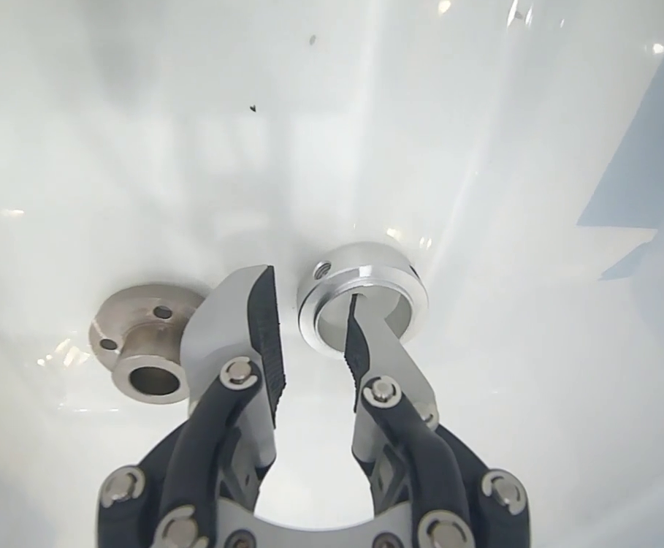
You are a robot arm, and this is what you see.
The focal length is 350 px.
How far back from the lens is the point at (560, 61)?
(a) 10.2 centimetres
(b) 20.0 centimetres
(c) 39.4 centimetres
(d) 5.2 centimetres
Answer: a
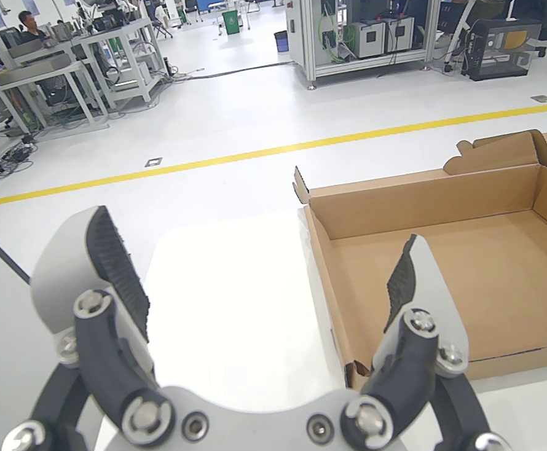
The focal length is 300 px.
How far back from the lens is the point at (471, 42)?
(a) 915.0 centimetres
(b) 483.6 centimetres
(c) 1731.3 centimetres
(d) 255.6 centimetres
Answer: d
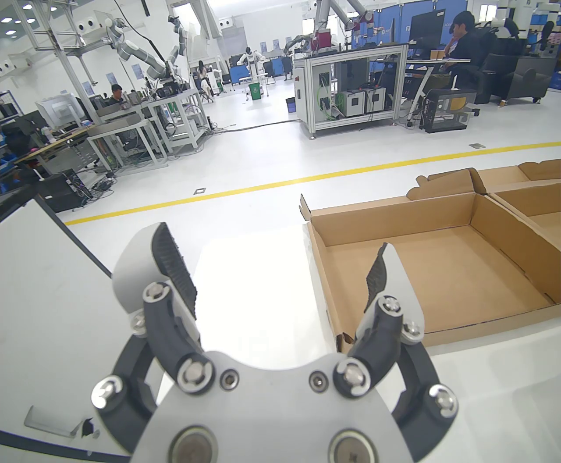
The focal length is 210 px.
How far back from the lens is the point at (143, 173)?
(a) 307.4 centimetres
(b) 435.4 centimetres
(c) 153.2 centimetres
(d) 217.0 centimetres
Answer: a
